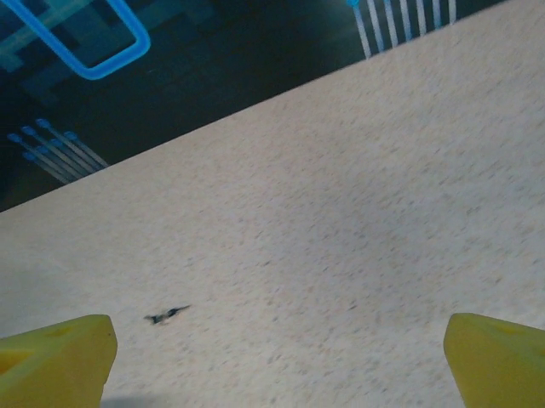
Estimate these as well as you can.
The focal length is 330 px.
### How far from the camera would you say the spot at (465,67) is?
38.1cm

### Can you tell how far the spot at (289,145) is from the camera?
44.0cm

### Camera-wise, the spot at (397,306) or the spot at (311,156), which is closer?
the spot at (397,306)

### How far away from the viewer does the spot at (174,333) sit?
35.5cm

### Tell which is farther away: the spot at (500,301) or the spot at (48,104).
the spot at (48,104)

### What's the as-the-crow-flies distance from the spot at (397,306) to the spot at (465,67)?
29.2cm

